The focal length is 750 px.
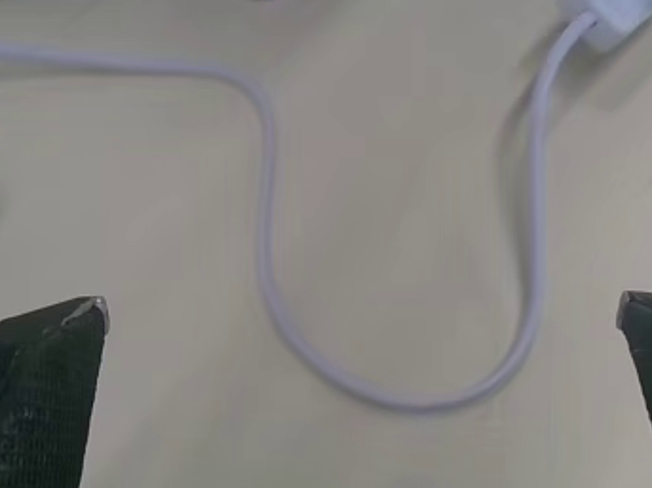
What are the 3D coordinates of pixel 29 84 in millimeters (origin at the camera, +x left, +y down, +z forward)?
(114, -62, 286)

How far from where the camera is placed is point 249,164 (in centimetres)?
26.2

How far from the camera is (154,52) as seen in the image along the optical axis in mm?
293

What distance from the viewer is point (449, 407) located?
8.52 inches

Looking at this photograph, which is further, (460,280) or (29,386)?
(460,280)

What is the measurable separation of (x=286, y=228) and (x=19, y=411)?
0.179 metres

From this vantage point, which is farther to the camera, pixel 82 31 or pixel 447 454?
pixel 82 31

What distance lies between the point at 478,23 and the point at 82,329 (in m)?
0.239

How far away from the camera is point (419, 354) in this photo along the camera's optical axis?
0.739 feet

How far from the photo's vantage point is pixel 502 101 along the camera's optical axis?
0.273m

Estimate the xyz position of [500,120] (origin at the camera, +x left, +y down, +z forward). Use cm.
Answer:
(-6.2, -4.4, 26.9)

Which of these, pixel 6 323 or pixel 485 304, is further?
pixel 485 304

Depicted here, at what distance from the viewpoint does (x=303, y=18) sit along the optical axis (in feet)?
0.980

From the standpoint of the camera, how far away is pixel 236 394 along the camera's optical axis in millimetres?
220

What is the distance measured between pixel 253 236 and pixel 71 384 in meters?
0.161

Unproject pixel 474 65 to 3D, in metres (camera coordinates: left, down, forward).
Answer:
(-0.055, -0.067, 0.282)

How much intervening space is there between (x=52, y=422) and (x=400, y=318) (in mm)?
160

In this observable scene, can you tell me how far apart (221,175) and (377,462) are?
0.364 feet

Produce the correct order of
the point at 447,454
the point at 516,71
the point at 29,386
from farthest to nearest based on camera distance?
the point at 516,71 > the point at 447,454 > the point at 29,386

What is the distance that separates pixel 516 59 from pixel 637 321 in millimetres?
202

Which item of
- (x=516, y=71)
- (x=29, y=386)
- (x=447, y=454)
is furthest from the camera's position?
(x=516, y=71)

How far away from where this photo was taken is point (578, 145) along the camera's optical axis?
0.862 feet

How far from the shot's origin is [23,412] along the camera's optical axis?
73 mm
